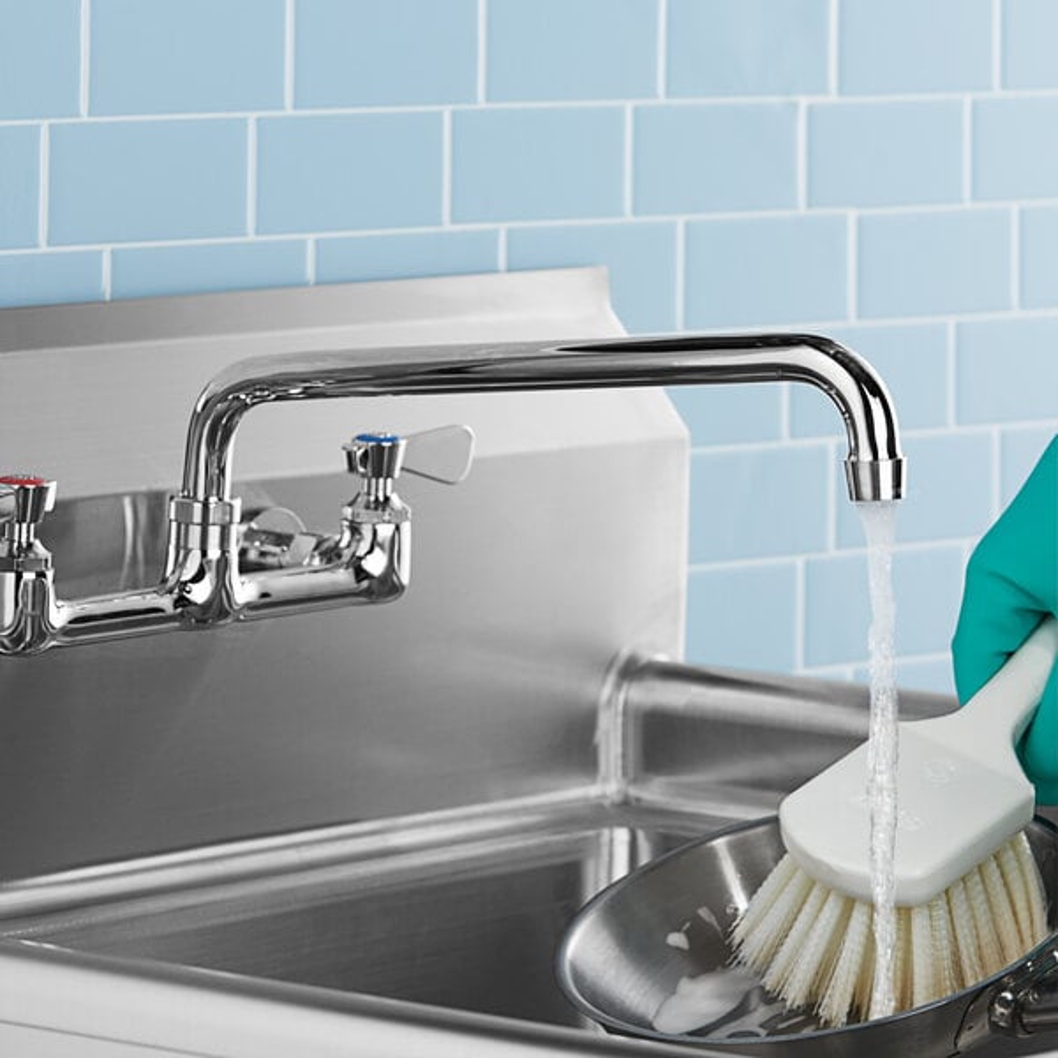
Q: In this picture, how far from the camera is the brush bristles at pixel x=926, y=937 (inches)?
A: 69.7
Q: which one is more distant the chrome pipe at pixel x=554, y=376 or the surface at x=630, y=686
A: surface at x=630, y=686
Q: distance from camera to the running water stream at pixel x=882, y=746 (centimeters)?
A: 176.3
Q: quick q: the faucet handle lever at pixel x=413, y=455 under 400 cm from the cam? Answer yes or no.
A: yes
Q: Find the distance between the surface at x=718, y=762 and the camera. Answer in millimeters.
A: 2159
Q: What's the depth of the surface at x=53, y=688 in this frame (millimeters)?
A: 1920
